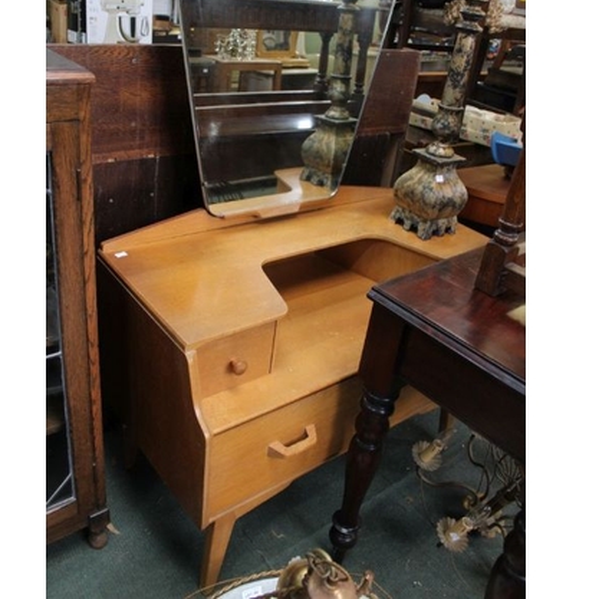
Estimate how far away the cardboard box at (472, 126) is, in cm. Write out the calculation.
Edges: (410, 111), (521, 137)
Physical size ≈ 33.9 cm
Size in the image = √((521 - 410)² + (137 - 111)²) = 114 px
Focal length ≈ 560 px
Depth = focal length · physical size / size in the image = 560 · 33.9 / 114 = 166.5 cm
